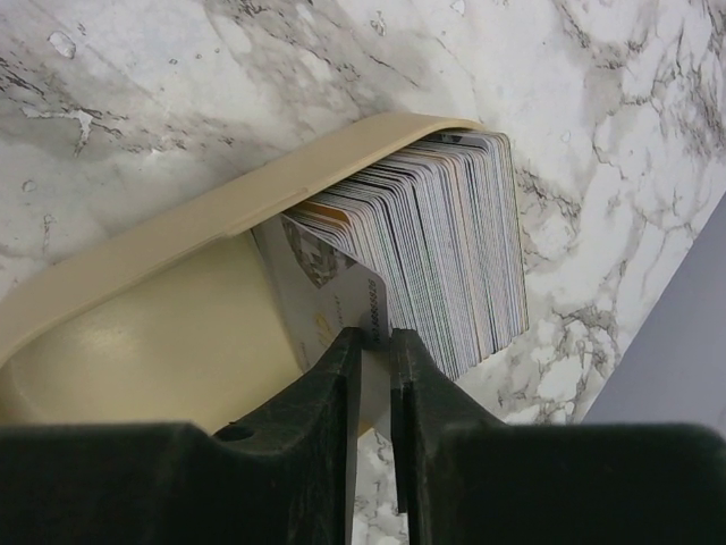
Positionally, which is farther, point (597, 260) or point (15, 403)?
point (597, 260)

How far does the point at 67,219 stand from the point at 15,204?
1.3cm

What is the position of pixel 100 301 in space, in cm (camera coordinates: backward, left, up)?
(-12.2, 6.2, -0.7)

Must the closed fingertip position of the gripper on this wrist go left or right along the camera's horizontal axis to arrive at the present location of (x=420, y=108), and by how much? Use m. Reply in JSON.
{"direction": "right", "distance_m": 0.019}

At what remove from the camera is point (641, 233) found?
1.142 feet

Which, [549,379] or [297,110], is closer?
[297,110]

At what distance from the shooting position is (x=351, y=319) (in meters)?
0.148

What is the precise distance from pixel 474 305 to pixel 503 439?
0.446ft

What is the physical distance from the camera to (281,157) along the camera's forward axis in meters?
0.175

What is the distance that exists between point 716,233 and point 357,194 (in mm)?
433

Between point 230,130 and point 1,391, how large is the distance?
4.13 inches

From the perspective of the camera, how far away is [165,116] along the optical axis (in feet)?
0.512

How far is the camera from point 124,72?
5.77 inches

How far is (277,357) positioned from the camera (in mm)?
204

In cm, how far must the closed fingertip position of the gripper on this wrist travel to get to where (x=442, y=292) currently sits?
2.5

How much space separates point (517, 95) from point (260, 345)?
0.547 ft

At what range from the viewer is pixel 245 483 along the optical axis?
4.0 centimetres

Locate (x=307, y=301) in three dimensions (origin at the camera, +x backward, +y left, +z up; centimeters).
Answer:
(-16.8, 1.8, -1.0)

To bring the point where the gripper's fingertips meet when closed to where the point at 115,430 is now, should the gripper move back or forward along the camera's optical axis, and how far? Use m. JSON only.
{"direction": "back", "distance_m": 0.114}

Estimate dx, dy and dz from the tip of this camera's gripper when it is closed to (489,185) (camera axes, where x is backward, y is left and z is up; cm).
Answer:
(-0.6, -3.5, 4.7)

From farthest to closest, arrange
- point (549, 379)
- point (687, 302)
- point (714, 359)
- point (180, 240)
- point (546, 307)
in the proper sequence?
point (687, 302) → point (714, 359) → point (549, 379) → point (546, 307) → point (180, 240)

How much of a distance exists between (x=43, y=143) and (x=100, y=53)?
0.097 ft

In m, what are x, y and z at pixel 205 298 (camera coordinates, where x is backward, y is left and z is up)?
(-0.180, 0.055, -0.009)

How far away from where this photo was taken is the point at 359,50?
0.182m

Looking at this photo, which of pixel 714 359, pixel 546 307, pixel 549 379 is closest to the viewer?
pixel 546 307

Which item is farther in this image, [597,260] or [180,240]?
[597,260]

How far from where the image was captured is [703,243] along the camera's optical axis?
1.402 ft
